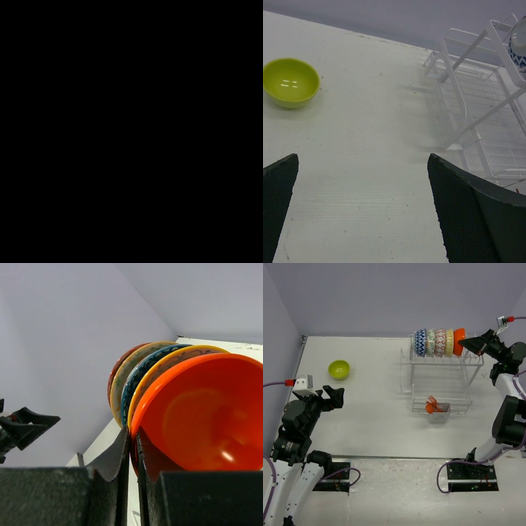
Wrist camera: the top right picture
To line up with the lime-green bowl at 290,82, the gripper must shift left.
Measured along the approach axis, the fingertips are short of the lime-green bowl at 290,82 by 304mm.
